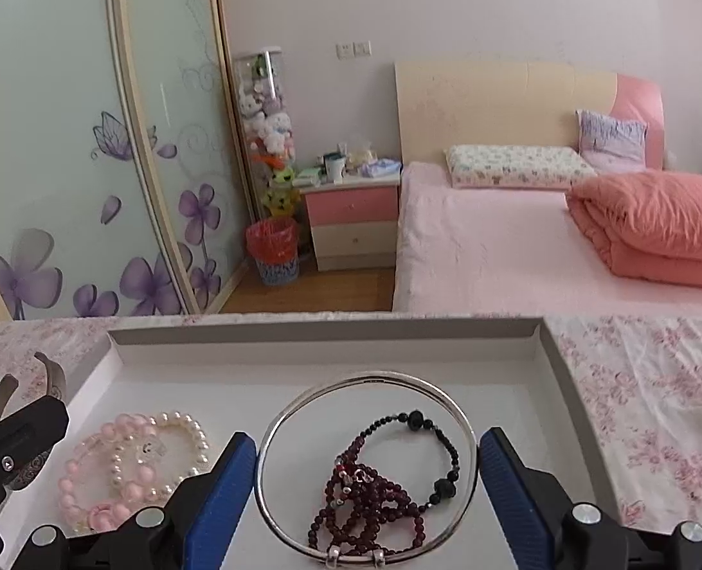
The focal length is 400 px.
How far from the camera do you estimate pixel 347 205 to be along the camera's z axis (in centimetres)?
184.0

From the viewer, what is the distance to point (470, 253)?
106.6cm

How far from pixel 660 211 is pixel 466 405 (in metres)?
0.949

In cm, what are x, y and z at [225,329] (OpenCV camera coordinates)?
(-8.7, 2.9, 26.5)

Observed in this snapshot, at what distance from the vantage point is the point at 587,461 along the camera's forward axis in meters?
0.143

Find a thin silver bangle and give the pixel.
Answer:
(267, 451)

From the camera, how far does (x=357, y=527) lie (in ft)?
0.495

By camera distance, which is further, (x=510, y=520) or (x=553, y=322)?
(x=553, y=322)

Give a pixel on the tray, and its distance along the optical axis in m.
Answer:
(325, 335), 0.254 m

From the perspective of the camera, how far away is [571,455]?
0.518ft

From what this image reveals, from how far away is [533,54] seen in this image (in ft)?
5.396

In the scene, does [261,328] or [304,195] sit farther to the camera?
[304,195]

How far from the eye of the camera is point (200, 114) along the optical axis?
66.34 inches

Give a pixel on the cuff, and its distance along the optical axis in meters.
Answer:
[55, 377], 0.137 meters

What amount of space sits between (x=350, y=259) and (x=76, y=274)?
1277mm

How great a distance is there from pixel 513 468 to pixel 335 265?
1922mm

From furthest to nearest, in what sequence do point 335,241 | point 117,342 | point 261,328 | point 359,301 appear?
1. point 335,241
2. point 359,301
3. point 117,342
4. point 261,328

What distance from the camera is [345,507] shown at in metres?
0.159

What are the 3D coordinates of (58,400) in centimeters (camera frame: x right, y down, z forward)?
(-11.6, 4.1, 12.0)

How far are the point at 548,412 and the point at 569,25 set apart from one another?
7.283ft
